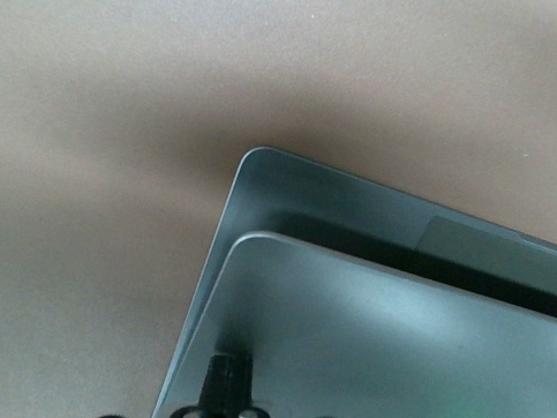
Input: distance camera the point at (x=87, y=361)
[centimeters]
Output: 21.1
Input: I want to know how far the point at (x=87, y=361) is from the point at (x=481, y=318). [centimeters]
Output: 17.9
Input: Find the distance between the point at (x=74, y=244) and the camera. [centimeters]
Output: 18.8
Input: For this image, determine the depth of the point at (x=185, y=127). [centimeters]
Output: 17.4
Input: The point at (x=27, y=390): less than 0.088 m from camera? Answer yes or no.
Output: No.
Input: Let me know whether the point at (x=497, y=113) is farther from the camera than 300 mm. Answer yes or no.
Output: No.
